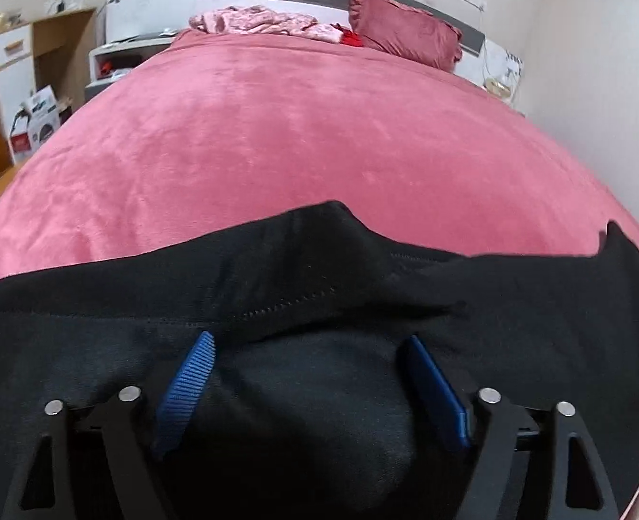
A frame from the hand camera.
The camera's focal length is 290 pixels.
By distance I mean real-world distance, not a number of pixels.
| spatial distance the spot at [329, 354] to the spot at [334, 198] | 10.8 centimetres |
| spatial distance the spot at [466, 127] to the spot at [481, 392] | 46.0 centimetres |
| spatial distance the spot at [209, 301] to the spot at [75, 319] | 6.7 centimetres |
